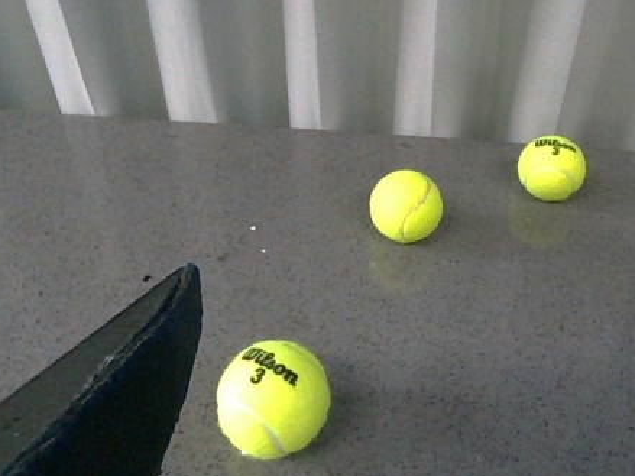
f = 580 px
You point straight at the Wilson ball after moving 2.7 inches left and 7.9 inches down.
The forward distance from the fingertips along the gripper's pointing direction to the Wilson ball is 5.4 inches.
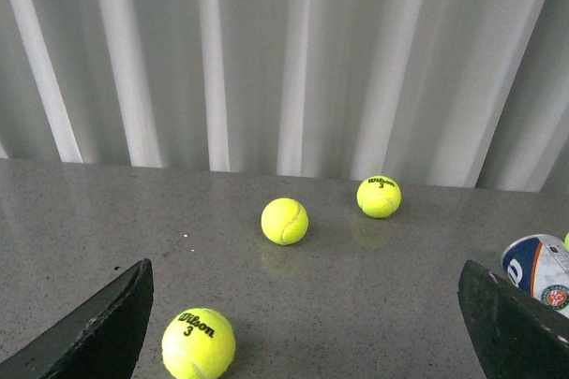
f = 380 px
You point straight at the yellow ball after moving 2.7 inches left and 8.0 inches down.
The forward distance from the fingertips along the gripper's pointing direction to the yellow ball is 5.4 inches.
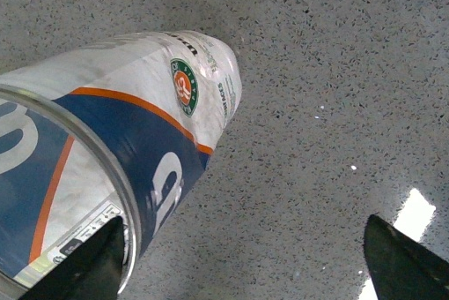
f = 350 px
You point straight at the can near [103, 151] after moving 1.5 inches left and 0.9 inches up.
